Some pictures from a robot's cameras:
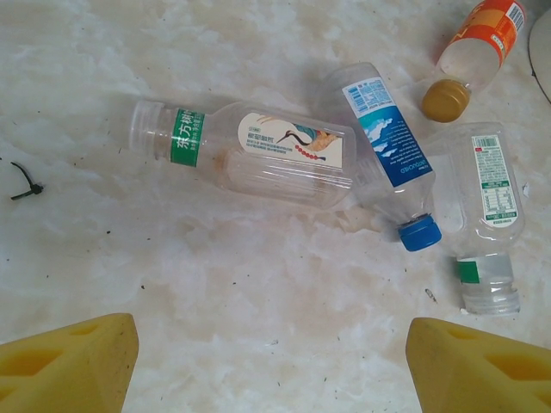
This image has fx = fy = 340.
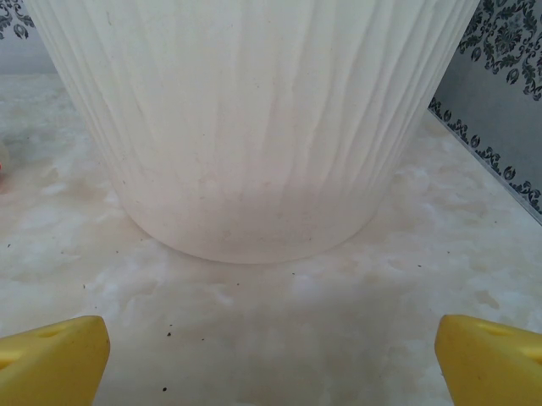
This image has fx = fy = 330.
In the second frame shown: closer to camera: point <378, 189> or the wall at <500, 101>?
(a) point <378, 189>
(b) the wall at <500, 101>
(a) point <378, 189>
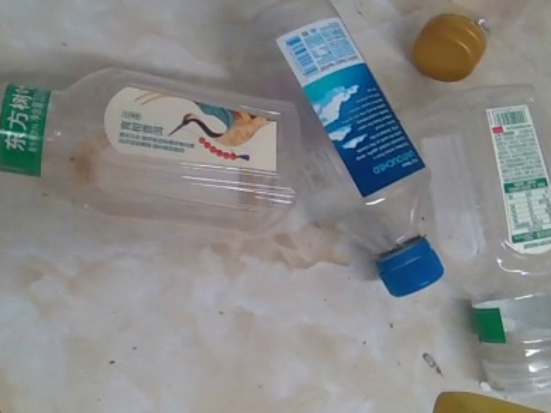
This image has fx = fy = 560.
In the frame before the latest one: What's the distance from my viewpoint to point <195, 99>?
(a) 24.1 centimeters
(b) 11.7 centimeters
(b) 11.7 centimeters
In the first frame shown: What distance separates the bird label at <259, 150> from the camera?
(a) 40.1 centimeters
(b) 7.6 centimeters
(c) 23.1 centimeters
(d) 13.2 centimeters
(c) 23.1 centimeters
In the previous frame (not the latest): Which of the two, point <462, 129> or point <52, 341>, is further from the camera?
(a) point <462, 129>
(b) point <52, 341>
(a) point <462, 129>
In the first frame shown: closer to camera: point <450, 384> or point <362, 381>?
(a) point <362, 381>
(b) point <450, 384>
(b) point <450, 384>
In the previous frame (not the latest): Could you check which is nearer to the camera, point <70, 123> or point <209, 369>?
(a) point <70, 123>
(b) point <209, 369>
(b) point <209, 369>
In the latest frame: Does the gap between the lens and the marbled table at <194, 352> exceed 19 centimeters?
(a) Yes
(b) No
(a) Yes
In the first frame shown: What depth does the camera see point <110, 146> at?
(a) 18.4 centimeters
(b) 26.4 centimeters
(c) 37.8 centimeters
(b) 26.4 centimeters
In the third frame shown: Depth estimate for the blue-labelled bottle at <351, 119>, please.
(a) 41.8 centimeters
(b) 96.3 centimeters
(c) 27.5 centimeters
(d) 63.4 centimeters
(c) 27.5 centimeters
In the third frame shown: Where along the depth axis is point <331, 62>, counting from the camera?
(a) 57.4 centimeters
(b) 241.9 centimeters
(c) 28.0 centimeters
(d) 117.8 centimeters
(c) 28.0 centimeters
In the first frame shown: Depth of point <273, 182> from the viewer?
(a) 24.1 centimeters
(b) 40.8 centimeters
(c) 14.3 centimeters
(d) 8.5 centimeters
(a) 24.1 centimeters
